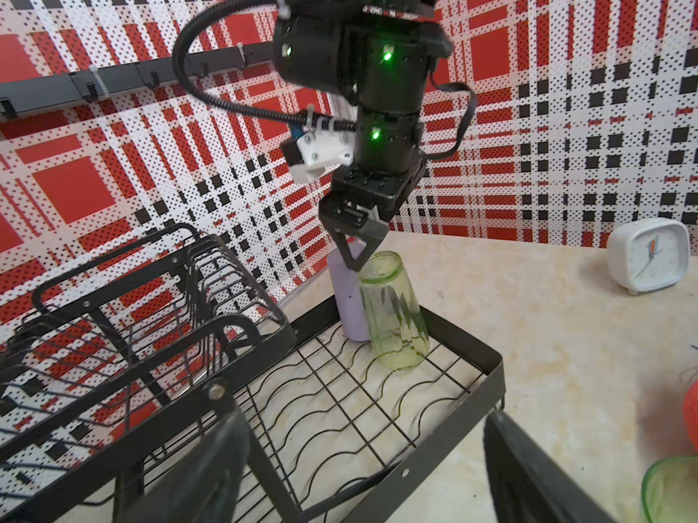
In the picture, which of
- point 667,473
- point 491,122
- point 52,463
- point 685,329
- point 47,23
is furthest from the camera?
point 491,122

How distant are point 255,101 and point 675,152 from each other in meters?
0.740

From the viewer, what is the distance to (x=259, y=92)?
2.109ft

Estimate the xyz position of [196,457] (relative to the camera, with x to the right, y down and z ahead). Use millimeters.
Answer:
(-35, 43, 76)

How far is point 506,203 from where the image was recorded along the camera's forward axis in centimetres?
67.7

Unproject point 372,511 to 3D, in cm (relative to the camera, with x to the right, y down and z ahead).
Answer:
(2.2, 20.7, 28.4)

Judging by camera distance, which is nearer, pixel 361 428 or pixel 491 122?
pixel 361 428

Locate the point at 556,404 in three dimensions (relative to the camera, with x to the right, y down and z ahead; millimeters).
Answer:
(239, 154, 357)

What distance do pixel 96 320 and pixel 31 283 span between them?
160mm

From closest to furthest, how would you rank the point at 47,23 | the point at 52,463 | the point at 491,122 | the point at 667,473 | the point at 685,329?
the point at 667,473
the point at 685,329
the point at 47,23
the point at 52,463
the point at 491,122

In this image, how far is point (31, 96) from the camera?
14.94 inches

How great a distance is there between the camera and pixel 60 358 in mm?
481

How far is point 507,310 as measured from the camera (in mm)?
493

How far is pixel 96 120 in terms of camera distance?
1.516ft

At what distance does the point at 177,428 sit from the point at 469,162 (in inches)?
26.96

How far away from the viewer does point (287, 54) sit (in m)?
0.259

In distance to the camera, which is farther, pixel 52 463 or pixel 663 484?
pixel 52 463

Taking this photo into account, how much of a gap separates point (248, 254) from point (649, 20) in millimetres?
766

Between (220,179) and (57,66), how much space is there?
0.254 meters

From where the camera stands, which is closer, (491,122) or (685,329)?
(685,329)

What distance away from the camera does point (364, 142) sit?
0.282 meters

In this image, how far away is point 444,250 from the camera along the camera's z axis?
2.264ft

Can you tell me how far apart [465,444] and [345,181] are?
0.301 m
